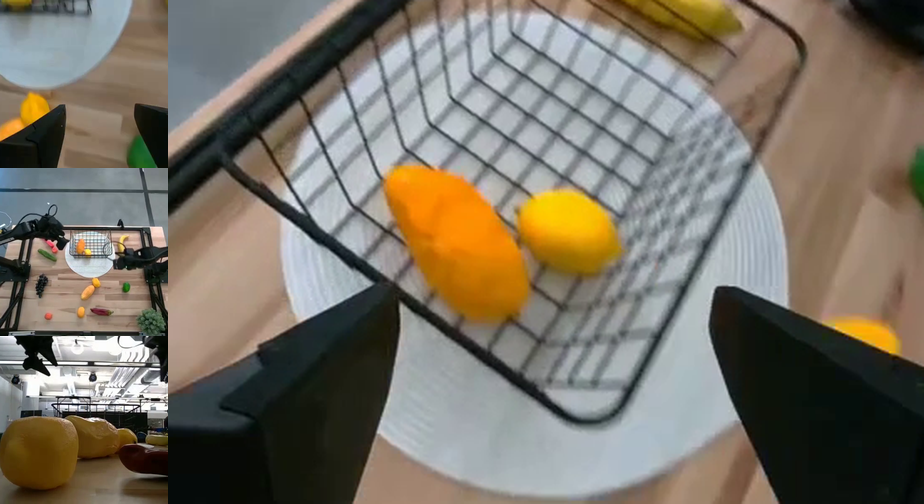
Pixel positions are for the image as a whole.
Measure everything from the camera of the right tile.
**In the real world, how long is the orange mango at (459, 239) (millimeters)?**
About 116 mm.

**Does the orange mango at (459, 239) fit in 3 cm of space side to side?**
No.

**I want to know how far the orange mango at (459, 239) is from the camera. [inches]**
About 12.5 in.

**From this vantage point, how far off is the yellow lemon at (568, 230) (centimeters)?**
About 34.0 cm.

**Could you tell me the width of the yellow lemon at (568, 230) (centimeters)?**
About 5.4 cm.

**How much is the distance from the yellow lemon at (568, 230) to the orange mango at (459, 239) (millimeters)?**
About 70 mm.

